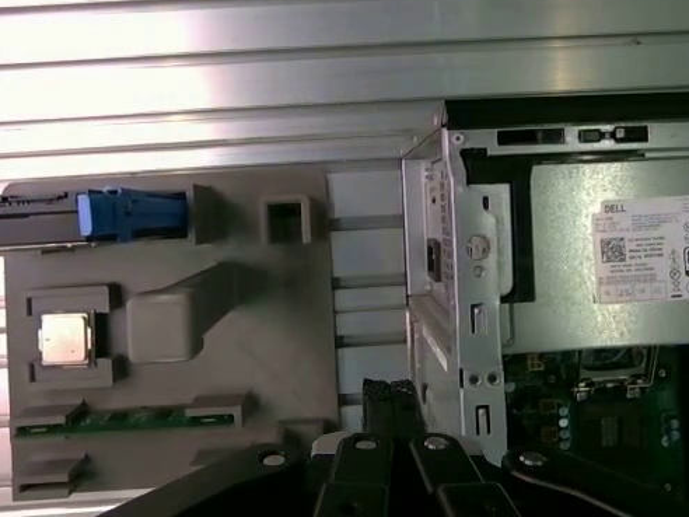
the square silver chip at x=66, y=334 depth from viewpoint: 35.4 centimetres
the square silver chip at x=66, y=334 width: 3.3 centimetres
